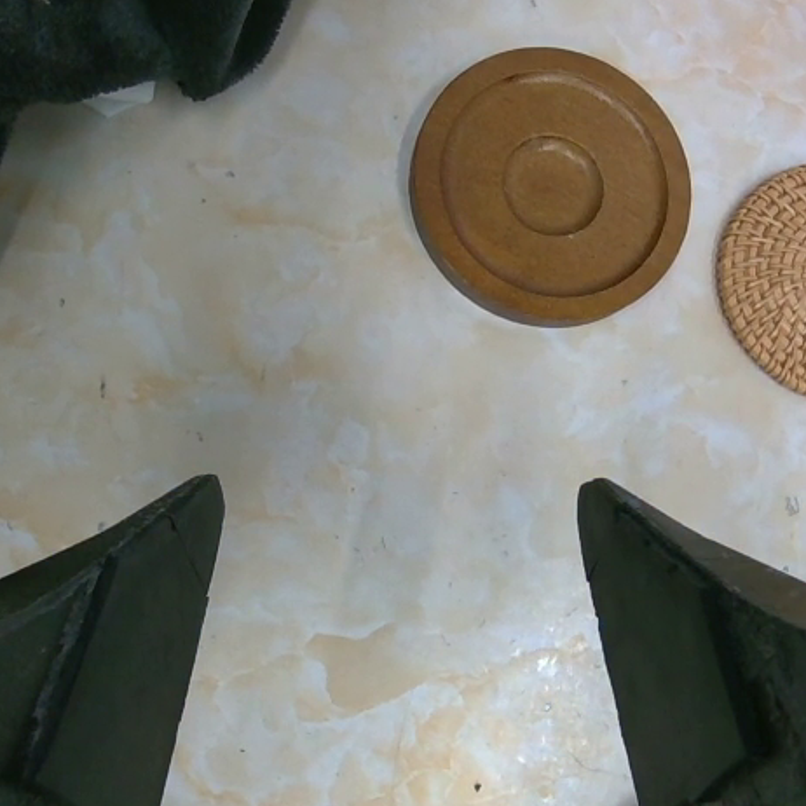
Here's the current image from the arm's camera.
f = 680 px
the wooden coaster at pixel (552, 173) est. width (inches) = 4.3
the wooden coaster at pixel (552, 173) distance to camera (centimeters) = 26.3
